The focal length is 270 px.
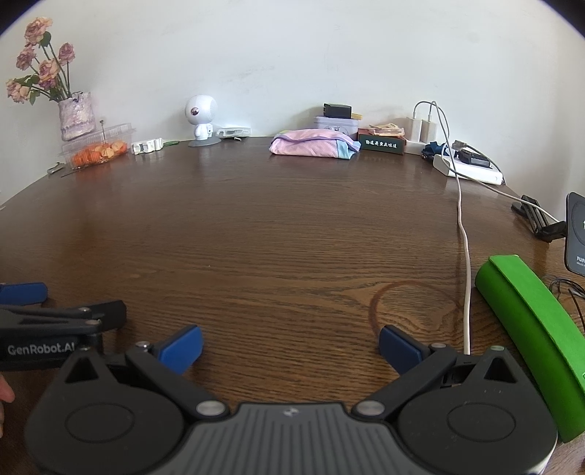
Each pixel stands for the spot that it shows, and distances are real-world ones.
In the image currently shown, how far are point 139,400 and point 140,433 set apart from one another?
0.038ft

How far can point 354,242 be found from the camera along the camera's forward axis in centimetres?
24.1

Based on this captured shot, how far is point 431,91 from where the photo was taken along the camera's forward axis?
20.29 inches

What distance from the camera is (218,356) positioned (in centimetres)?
14.5

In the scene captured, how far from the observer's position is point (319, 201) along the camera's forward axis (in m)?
0.314

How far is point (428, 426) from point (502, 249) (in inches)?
11.38

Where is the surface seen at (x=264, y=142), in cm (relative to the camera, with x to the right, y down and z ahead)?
(-6.5, -29.0, 59.7)

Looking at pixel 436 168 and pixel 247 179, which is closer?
pixel 247 179

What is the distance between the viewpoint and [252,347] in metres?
0.151

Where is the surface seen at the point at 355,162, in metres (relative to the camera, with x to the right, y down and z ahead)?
(0.113, -0.184, 0.457)

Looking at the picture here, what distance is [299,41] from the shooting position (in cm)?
50.1

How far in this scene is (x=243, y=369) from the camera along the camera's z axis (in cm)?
13.9

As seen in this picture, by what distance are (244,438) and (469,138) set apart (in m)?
0.802

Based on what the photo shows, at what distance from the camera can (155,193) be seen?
1.150ft

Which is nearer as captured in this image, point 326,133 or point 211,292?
point 211,292

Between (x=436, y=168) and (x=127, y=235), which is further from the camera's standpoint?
(x=436, y=168)

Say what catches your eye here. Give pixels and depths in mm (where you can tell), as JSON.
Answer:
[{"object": "power strip", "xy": [467, 170], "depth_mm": 420}, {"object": "white cable", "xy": [467, 255]}, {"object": "folded pink garment", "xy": [313, 143], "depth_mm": 474}]
